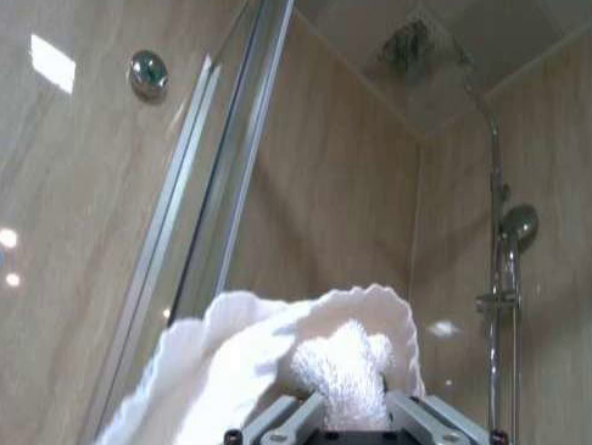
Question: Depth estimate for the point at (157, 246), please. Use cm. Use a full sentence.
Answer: The estimated depth of the point at (157, 246) from the camera is 93.6 centimetres.

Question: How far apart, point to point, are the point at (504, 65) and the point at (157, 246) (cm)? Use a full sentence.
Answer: The distance from the point at (504, 65) to the point at (157, 246) is 112.0 centimetres.

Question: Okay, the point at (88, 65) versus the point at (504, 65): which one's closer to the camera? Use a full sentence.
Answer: Of the two, the point at (88, 65) and the point at (504, 65), the one nearest the camera is the point at (88, 65).

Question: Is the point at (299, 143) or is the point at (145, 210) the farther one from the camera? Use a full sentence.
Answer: Of the point at (299, 143) and the point at (145, 210), the more remote from the camera is the point at (299, 143).

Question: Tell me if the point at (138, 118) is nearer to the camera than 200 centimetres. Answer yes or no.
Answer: Yes.

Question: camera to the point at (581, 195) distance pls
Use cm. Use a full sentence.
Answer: The distance between the lens and the point at (581, 195) is 93.2 centimetres.

